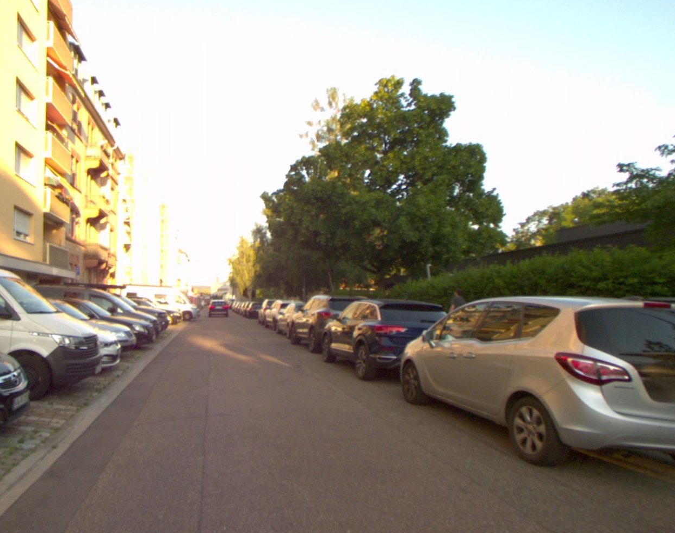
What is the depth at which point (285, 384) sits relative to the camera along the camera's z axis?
944cm

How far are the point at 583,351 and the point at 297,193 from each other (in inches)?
906

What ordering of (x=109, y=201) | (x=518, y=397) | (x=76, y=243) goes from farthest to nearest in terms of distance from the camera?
(x=109, y=201)
(x=76, y=243)
(x=518, y=397)

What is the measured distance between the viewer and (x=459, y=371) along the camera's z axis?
20.8ft

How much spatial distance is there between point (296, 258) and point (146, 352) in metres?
24.7

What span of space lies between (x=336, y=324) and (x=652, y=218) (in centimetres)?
851

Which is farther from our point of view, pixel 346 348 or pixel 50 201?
pixel 50 201

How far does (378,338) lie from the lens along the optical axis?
30.3 feet

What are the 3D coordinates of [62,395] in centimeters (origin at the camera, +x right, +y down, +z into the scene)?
(-468, 218, 744)

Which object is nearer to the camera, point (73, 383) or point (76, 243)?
point (73, 383)

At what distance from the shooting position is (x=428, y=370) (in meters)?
7.04

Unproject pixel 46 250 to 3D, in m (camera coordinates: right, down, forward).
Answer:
(-14.36, -0.95, 21.82)

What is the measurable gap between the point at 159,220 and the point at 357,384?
54.6m

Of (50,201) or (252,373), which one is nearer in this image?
(252,373)

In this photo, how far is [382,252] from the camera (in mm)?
25864

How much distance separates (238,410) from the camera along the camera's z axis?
7.11 m

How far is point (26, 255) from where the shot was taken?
19.4 meters

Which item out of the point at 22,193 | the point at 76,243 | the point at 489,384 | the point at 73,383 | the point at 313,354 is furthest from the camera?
the point at 76,243

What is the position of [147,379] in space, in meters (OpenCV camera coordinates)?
(-3.95, 2.34, 9.53)

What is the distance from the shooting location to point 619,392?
189 inches

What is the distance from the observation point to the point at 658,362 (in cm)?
482

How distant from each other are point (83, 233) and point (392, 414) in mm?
28137

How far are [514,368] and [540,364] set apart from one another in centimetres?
31
